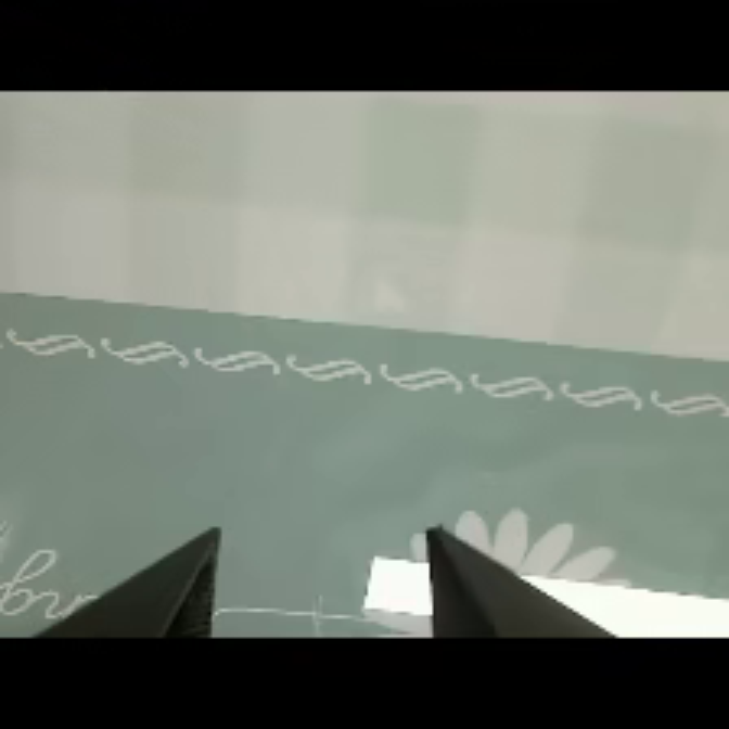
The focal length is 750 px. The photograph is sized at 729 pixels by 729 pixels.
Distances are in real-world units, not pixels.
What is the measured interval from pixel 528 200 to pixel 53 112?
175mm

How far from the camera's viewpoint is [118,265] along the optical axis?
0.29m

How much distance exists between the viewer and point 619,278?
0.942 ft

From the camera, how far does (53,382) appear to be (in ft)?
1.00

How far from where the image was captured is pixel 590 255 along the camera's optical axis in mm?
284

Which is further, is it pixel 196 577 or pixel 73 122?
pixel 73 122

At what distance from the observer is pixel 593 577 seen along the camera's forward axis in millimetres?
329

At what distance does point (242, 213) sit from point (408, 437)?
0.368ft

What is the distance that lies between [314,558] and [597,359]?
146mm

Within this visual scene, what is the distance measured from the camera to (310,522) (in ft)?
1.06

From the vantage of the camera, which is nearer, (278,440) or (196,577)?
(196,577)

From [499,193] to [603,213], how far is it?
0.131 feet

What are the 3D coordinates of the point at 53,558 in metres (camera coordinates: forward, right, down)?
(0.332, -0.117, 0.068)

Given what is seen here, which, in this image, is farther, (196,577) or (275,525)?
(275,525)

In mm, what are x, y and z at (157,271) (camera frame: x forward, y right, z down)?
(288, -61, -51)

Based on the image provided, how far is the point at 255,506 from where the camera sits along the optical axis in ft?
1.05

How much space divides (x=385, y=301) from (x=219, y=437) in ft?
0.29

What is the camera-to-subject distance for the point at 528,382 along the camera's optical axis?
0.30 metres

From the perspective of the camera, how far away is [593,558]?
327mm

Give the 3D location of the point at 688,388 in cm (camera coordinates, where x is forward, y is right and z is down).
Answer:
(30.3, 15.1, -0.7)

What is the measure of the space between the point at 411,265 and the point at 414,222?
1.6 cm
